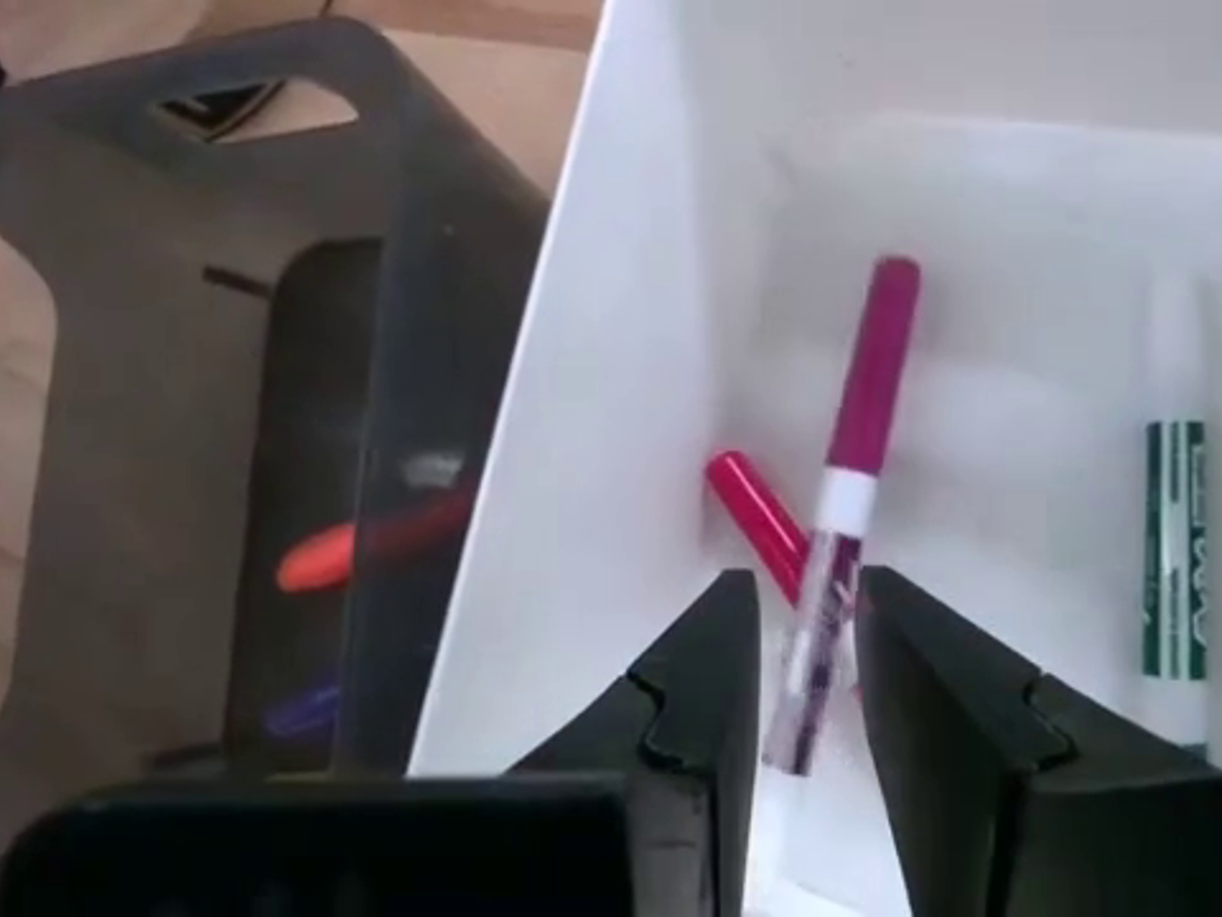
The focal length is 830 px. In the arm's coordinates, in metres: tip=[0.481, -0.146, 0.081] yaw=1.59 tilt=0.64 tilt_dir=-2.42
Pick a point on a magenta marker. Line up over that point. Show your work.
Magenta marker: pixel (846, 485)
Going straight down, the gripper lands at: (940, 584)
Error right in the image ≈ -0.016 m
Error up in the image ≈ 0.020 m
Image right, in the arm's axes = (cos(yaw), sin(yaw)) = (cos(1.59), sin(1.59)) = (-0.019, 1.000)
Image up, in the arm's axes = (-sin(yaw), cos(yaw)) = (-1.000, -0.019)
Move = error right · image right + error up · image up = -0.016 · (-0.019, 1.000) + 0.020 · (-1.000, -0.019) = (-0.020, -0.016) m
New position = tip + move = (0.481, -0.146) + (-0.020, -0.016) = (0.461, -0.162) m
Distance to move = √((-0.020)² + (-0.016)²) = 0.026 m
Lined up before moving (within 0.02 m)? 0.026 ≥ 0.02, so no
